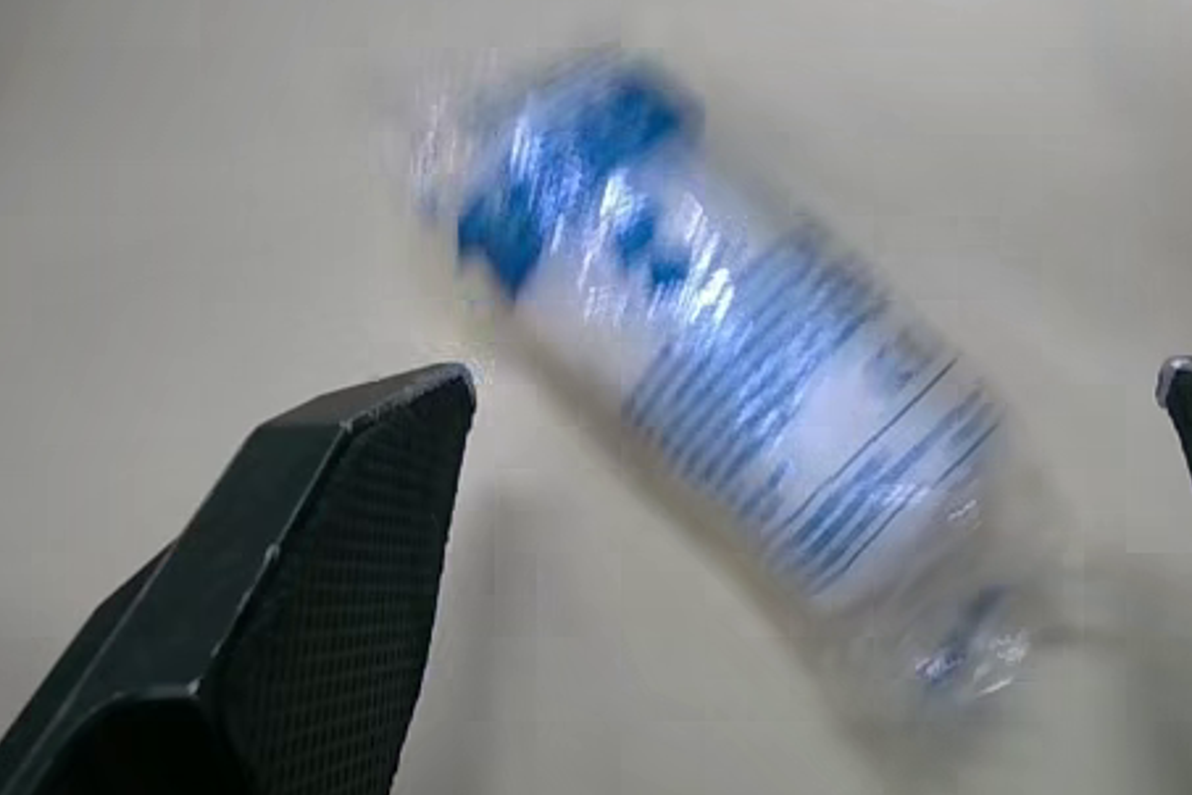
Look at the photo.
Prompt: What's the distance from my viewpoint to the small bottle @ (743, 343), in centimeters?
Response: The range from the camera to the small bottle @ (743, 343) is 11.4 cm.

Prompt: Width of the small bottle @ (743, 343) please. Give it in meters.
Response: Width-wise, the small bottle @ (743, 343) comes in at 0.034 m.

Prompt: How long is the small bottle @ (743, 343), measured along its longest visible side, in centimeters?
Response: End to end, the small bottle @ (743, 343) spans about 9.3 cm.

